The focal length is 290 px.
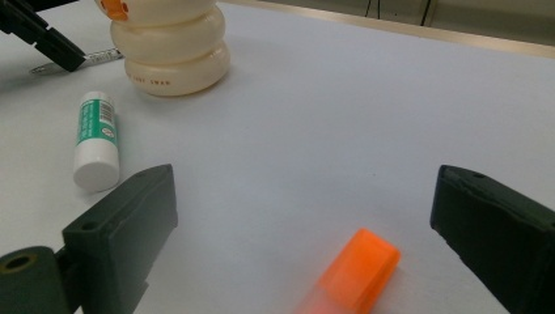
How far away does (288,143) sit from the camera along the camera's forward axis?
0.710 ft

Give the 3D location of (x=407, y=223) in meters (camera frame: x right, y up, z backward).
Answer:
(0.075, -0.038, -0.162)

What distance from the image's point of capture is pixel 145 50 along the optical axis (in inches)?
9.17

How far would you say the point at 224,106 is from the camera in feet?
0.840

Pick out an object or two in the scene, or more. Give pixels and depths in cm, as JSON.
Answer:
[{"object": "orange highlighter", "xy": [356, 268], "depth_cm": 13.0}, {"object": "cup", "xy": [172, 52], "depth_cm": 23.7}]

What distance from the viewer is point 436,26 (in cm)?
127.1

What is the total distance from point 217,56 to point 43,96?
183 millimetres

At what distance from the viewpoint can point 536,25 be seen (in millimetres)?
1105

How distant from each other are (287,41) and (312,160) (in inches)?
8.39

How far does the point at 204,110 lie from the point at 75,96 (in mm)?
141

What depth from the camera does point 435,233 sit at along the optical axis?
0.514ft

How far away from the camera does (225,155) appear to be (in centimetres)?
21.0

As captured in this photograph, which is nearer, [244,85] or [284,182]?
[284,182]

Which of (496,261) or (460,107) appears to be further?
(460,107)

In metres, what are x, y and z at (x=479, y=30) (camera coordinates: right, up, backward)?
(0.862, 0.536, -1.201)

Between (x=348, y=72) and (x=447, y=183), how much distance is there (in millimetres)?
228

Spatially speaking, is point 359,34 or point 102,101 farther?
point 359,34

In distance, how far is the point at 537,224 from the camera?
0.060m
